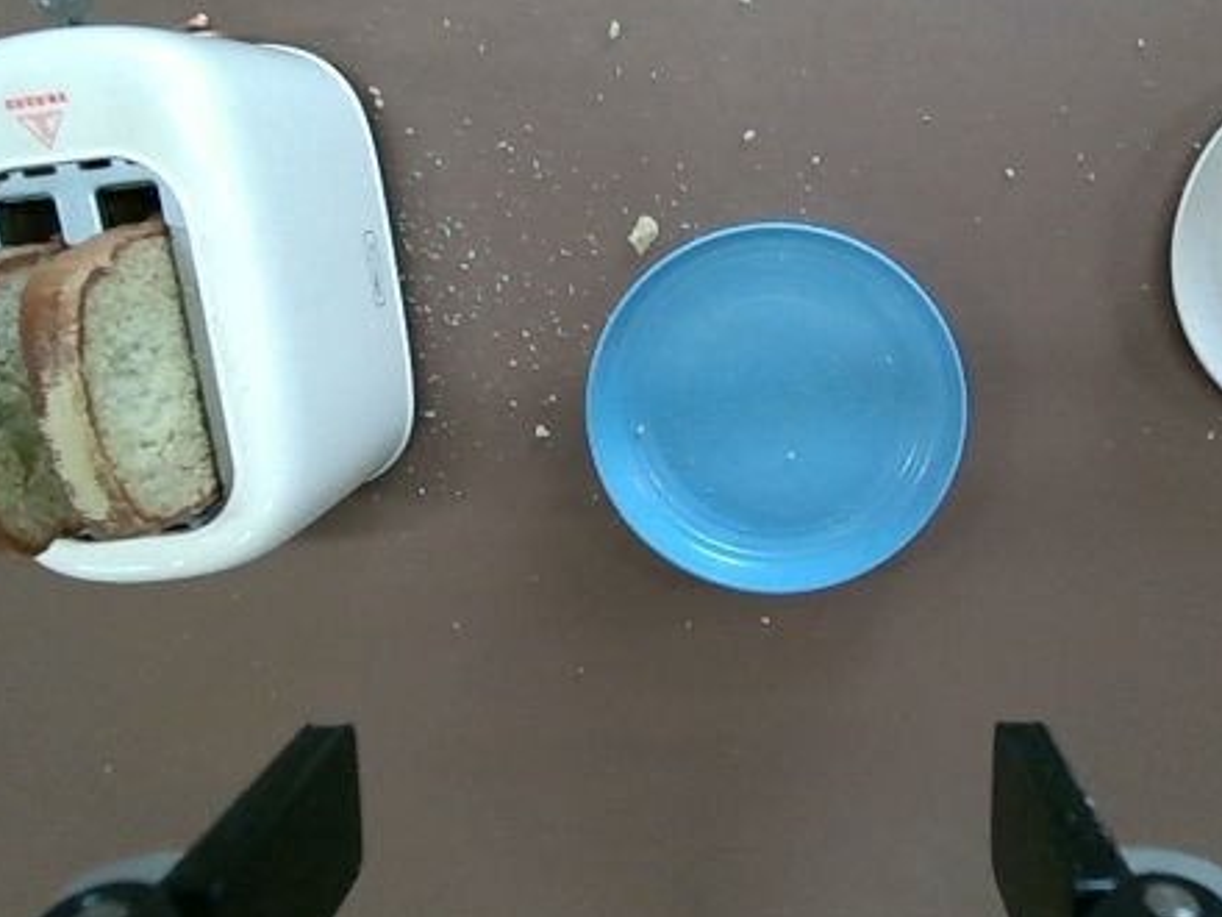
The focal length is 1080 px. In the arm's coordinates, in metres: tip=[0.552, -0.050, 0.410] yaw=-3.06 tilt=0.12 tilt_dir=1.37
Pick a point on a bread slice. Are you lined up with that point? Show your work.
Bread slice: pixel (106, 334)
Going straight down, the gripper lands at: (753, 302)
Gap right in the picture ≈ -0.218 m
Gap up in the picture ≈ 0.026 m, after correcting for the viewing angle (in raw pixels, the point is below the landing spot)
Picture right, in the arm's axes = (cos(yaw), sin(yaw)) = (cos(-3.06), sin(-3.06)) = (-0.997, -0.082)
Picture up, in the arm's axes = (-sin(yaw), cos(yaw)) = (0.082, -0.997)
Move = gap right × picture right + gap up × picture up = -0.218 × (-0.997, -0.082) + 0.026 × (0.082, -0.997) = (0.219, -0.008) m
New position = tip + move = (0.552, -0.050) + (0.219, -0.008) = (0.771, -0.058) m
Length of the move = √(0.219² + (-0.008)²) = 0.219 m
Lined up (within 0.02 m)? 0.219 ≥ 0.02, so no
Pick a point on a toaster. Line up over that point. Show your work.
Toaster: pixel (68, 131)
Going straight down, the gripper lands at: (753, 302)
Gap right in the picture ≈ -0.254 m
Gap up in the picture ≈ 0.095 m
Picture right, in the arm's axes = (cos(yaw), sin(yaw)) = (cos(-3.06), sin(-3.06)) = (-0.997, -0.082)
Picture up, in the arm's axes = (-sin(yaw), cos(yaw)) = (0.082, -0.997)
Move = gap right × picture right + gap up × picture up = -0.254 × (-0.997, -0.082) + 0.095 × (0.082, -0.997) = (0.261, -0.074) m
New position = tip + move = (0.552, -0.050) + (0.261, -0.074) = (0.813, -0.124) m
Length of the move = √(0.261² + (-0.074)²) = 0.271 m
Lined up before the move (within 0.02 m)? 0.271 ≥ 0.02, so no
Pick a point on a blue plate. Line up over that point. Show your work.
Blue plate: pixel (779, 384)
Going straight down, the gripper lands at: (753, 302)
Gap right in the picture ≈ 0.012 m
Gap up in the picture ≈ -0.045 m
Picture right, in the arm's axes = (cos(yaw), sin(yaw)) = (cos(-3.06), sin(-3.06)) = (-0.997, -0.082)
Picture up, in the arm's axes = (-sin(yaw), cos(yaw)) = (0.082, -0.997)
Move = gap right × picture right + gap up × picture up = 0.012 × (-0.997, -0.082) + (-0.045) × (0.082, -0.997) = (-0.016, 0.044) m
New position = tip + move = (0.552, -0.050) + (-0.016, 0.044) = (0.536, -0.006) m
Length of the move = √((-0.016)² + 0.044²) = 0.047 m
Lined up before the move (within 0.02 m)? 0.047 ≥ 0.02, so no
